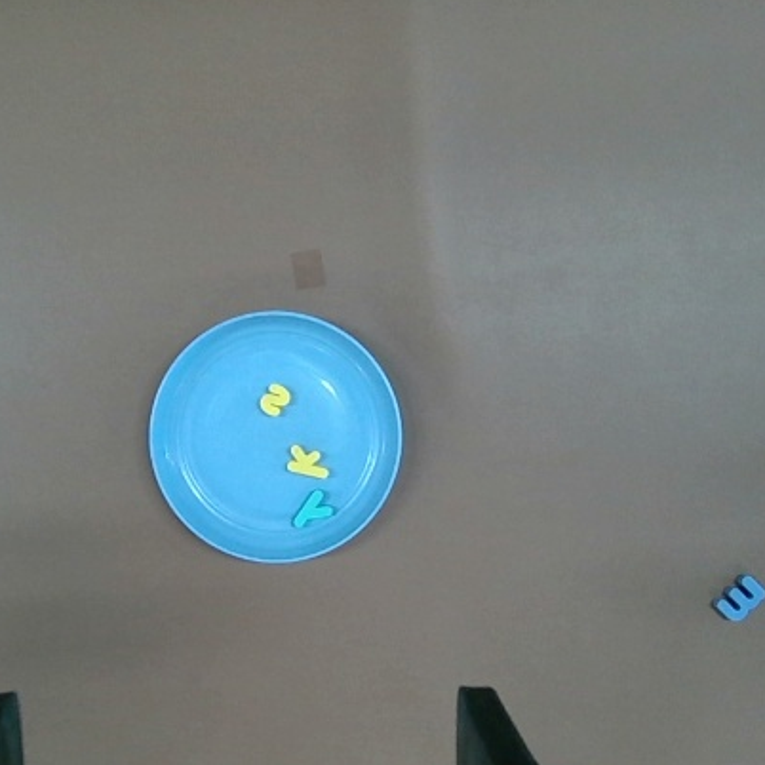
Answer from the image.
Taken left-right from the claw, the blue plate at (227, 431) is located 4.0 cm left.
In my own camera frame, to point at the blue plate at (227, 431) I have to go up.
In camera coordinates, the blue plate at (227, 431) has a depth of 59.5 cm.
